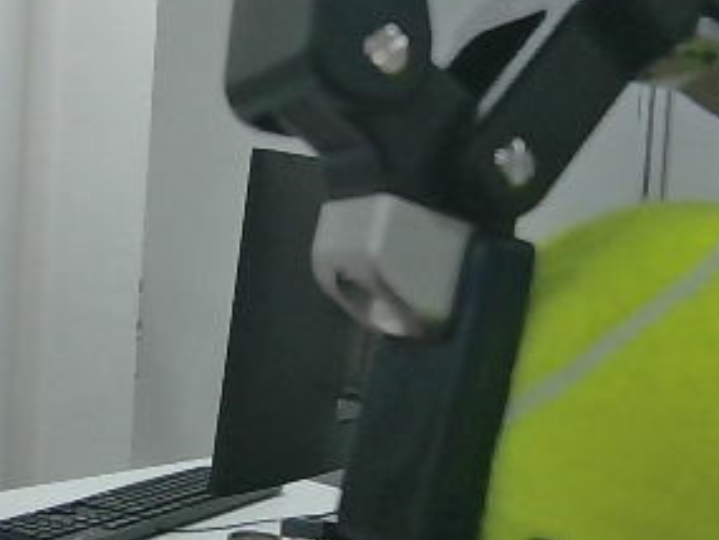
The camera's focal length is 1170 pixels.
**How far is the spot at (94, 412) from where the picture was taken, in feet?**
8.2

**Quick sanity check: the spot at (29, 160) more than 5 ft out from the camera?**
Yes

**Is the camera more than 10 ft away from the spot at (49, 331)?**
No

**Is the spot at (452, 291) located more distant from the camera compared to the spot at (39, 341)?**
No

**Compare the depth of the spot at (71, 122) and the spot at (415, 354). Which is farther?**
spot at (71, 122)

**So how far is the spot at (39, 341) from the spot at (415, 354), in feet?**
8.4

